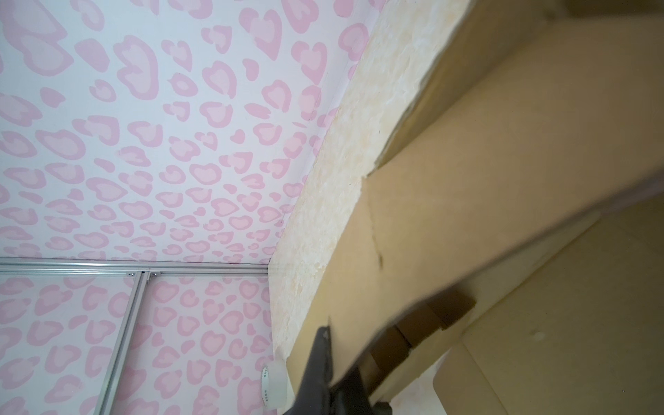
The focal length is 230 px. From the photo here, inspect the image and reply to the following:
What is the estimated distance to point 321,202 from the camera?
1.722 ft

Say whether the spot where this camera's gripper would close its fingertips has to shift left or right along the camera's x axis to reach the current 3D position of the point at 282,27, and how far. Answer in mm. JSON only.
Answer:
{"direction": "left", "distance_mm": 84}

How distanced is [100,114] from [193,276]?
0.544 meters

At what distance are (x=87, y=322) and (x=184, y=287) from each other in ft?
0.772

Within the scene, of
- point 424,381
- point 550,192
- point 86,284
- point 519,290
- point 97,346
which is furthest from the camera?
point 86,284

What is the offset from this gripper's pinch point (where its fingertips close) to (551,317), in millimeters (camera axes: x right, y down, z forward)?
(147, 17, 58)

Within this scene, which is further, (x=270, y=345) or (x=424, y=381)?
(x=270, y=345)

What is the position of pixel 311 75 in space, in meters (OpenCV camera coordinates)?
(-0.039, -0.258, 0.482)

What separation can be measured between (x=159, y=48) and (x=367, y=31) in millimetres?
373

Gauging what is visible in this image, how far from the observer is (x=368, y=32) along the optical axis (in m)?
0.444

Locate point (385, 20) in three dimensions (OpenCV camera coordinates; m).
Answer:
(0.092, -0.292, 0.386)

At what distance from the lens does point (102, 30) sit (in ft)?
1.223

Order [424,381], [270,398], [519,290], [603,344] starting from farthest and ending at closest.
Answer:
1. [270,398]
2. [424,381]
3. [519,290]
4. [603,344]

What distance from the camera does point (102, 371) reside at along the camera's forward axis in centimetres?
59.4

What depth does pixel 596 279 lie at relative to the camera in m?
0.137

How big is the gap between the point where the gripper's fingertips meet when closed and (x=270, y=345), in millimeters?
823

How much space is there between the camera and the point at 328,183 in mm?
505

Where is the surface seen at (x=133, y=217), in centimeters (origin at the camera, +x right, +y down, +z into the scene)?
(-53.8, 2.2, 63.6)

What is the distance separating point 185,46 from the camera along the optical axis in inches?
16.02

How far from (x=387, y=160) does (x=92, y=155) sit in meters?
0.686

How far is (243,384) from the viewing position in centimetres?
69.7

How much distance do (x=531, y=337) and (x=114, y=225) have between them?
0.875 m

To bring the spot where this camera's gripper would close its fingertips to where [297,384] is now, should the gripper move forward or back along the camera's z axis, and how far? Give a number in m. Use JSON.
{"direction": "forward", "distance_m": 0.021}

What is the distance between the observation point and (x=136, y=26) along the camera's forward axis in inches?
14.83

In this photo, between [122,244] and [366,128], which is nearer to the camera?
[366,128]

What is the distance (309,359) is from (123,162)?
2.168ft

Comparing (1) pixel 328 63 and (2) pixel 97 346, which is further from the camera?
(2) pixel 97 346
